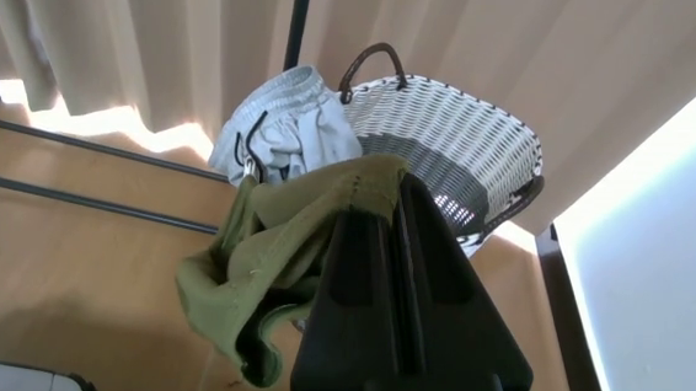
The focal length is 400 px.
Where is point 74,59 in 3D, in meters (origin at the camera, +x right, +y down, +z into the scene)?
(-0.632, -0.314, 0.934)

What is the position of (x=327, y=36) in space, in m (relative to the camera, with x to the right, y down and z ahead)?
(-0.040, -0.326, 0.822)

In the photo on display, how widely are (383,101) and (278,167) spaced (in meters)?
0.282

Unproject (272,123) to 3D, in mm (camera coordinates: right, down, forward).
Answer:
(-100, -96, 540)

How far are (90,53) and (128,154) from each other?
0.802ft

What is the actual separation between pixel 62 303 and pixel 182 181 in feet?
1.205

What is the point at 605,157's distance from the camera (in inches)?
38.71

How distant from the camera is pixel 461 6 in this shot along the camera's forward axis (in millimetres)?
737

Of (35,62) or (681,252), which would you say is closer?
(681,252)

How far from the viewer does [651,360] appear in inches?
30.31

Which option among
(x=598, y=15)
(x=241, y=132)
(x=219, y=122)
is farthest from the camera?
(x=219, y=122)

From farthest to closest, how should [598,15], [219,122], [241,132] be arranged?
[219,122] > [598,15] > [241,132]

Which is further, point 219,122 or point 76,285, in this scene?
point 219,122

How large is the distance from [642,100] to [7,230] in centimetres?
137.1

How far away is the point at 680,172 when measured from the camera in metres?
0.829

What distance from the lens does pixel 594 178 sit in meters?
1.036

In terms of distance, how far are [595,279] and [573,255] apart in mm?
111

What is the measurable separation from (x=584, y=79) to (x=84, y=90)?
3.809 feet

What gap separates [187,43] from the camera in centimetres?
92.3

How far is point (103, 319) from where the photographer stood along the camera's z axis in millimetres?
780

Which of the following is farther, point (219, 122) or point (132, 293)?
point (219, 122)

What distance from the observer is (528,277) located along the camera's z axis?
112.9cm

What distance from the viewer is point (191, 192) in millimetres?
1003
